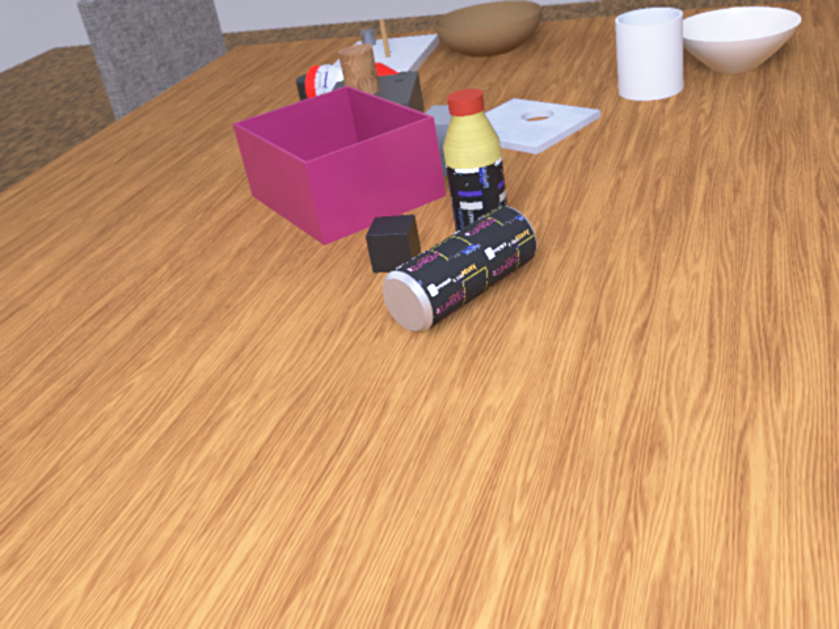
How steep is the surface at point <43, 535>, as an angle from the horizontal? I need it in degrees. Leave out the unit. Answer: 0
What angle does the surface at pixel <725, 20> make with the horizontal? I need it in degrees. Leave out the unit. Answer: 56
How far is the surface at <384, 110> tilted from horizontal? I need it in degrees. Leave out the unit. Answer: 90
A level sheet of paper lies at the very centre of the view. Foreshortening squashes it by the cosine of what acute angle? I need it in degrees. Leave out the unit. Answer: 60
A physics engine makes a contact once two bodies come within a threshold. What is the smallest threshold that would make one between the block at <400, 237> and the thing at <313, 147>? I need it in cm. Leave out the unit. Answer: 6.0
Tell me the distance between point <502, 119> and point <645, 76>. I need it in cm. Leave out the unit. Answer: 17.3
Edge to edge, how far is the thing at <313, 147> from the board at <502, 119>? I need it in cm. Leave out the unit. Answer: 9.6
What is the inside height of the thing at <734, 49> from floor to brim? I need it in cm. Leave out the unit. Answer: 4.8
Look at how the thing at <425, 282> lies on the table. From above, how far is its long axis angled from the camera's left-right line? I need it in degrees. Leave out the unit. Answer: 45
